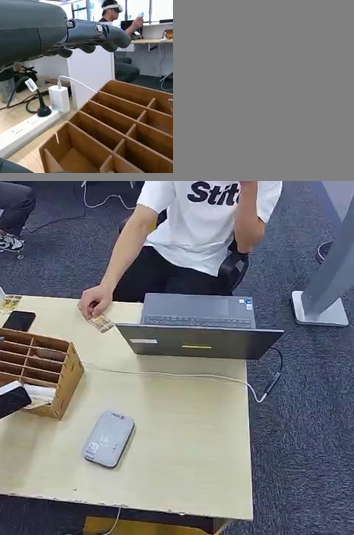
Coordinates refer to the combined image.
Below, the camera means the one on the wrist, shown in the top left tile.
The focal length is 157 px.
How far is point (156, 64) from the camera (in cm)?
256.6
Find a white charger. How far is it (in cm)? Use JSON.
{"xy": [58, 98], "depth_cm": 40.8}
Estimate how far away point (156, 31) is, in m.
2.522
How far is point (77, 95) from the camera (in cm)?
46.1
